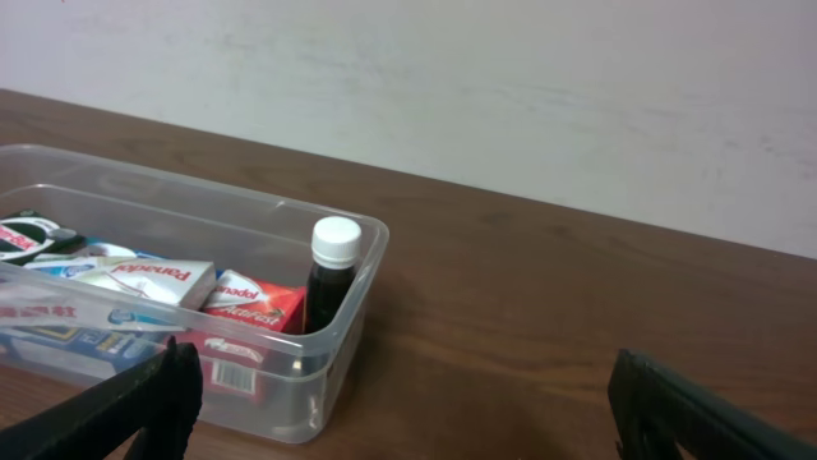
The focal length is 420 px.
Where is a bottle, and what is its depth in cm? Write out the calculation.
Pixel: (336, 234)
Edge pixels: (311, 273), (354, 278)
Size in the image = √((354 - 311)² + (278 - 273)²) = 43 px
True size ≈ 2.7 cm
Depth = focal length · true size / size in the image = 420 · 2.7 / 43 = 26.4 cm
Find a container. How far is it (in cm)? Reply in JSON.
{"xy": [176, 216], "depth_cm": 34.1}
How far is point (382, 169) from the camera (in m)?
0.64
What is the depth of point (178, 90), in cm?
65.9
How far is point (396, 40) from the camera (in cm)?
55.2
